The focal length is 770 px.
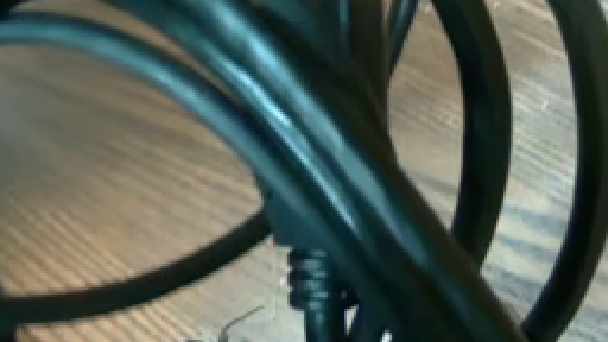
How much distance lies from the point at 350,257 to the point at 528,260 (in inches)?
7.82

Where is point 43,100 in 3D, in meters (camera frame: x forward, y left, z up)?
(0.372, 0.126, 0.034)

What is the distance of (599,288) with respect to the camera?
260mm

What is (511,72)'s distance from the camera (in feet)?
0.88

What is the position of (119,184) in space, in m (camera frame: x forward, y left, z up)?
(0.353, 0.084, -0.005)

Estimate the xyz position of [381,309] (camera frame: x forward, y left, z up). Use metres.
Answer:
(0.088, -0.009, -0.015)

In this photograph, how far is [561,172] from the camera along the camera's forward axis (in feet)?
0.86

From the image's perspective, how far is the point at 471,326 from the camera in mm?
86

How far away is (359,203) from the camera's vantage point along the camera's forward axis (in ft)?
0.28

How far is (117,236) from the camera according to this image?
357 mm

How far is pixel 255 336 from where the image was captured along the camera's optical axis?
0.33 meters

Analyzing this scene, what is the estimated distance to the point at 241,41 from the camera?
0.08 meters

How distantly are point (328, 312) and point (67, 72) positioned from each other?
0.975 ft

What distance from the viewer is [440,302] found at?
85mm
